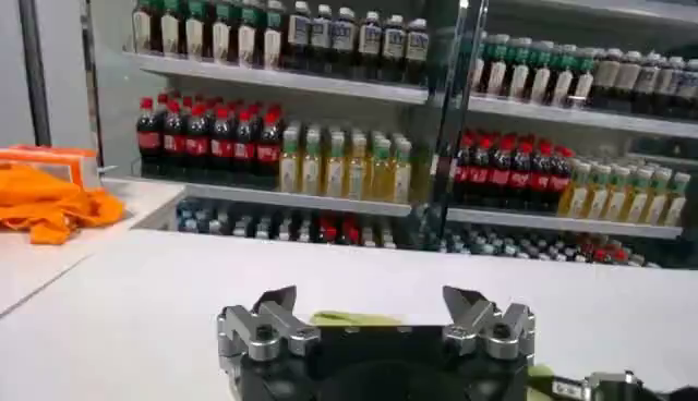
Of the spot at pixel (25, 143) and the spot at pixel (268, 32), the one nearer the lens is the spot at pixel (268, 32).
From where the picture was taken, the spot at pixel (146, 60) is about 40in away.
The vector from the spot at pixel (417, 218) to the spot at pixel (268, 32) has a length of 28in.
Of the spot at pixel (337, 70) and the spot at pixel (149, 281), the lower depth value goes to the spot at pixel (149, 281).
